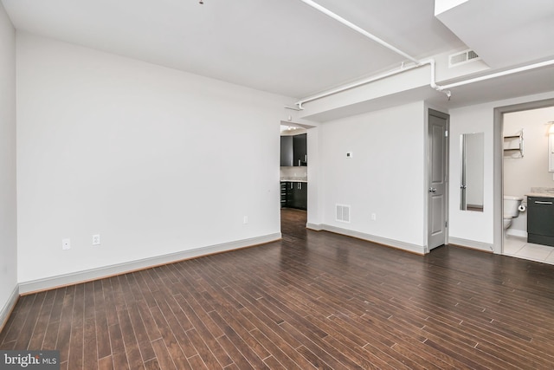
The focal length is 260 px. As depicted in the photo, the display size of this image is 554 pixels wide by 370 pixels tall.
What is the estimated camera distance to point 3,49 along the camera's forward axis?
2236mm

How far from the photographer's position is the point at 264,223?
475 centimetres

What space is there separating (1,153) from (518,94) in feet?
19.5

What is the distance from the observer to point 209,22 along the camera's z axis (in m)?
2.53

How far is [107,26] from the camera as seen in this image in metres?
2.60

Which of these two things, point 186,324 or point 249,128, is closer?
point 186,324

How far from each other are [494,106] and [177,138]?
4816 mm

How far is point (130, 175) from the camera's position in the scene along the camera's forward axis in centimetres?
333

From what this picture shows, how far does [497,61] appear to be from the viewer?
2635 millimetres

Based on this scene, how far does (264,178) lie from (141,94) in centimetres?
230

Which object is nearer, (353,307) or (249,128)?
(353,307)

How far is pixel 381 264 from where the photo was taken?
360cm

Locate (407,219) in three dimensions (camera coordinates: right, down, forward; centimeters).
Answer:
(214, 57, 427)

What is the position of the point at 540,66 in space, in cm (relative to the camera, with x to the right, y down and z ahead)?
(261, -117, 257)

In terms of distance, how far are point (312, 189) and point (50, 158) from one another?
442cm

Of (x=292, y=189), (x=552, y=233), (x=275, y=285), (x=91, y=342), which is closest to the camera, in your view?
(x=91, y=342)

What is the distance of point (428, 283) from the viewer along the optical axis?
297cm

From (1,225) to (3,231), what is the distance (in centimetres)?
10

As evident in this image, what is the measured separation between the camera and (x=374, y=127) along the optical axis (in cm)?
471

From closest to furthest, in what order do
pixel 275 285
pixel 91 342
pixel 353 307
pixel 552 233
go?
pixel 91 342, pixel 353 307, pixel 275 285, pixel 552 233

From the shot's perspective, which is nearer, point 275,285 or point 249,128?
point 275,285

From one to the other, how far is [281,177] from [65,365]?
7957 millimetres

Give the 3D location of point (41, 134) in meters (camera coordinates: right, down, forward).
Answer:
(-2.51, -0.53, 2.77)
